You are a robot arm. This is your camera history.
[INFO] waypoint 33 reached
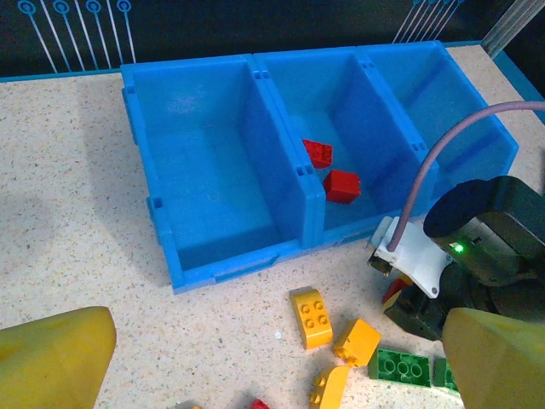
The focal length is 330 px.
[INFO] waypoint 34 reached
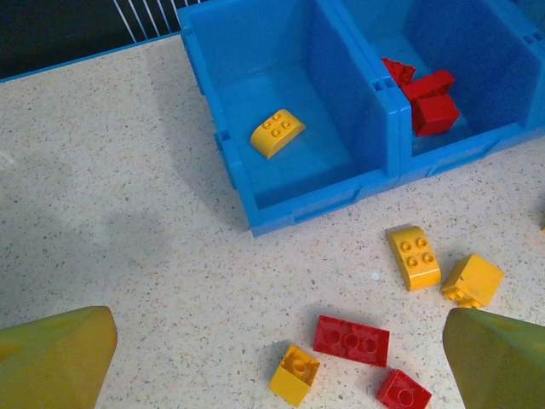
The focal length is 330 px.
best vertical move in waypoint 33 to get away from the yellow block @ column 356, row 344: up
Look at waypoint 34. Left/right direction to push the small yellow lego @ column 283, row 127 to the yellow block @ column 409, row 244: right.
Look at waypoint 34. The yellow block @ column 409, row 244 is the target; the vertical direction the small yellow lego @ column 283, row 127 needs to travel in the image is down.
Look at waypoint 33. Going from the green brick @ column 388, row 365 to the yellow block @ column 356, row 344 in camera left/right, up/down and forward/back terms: 0.040 metres left, 0.030 metres up and 0.013 metres back.
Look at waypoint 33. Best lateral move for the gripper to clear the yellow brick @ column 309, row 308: left.
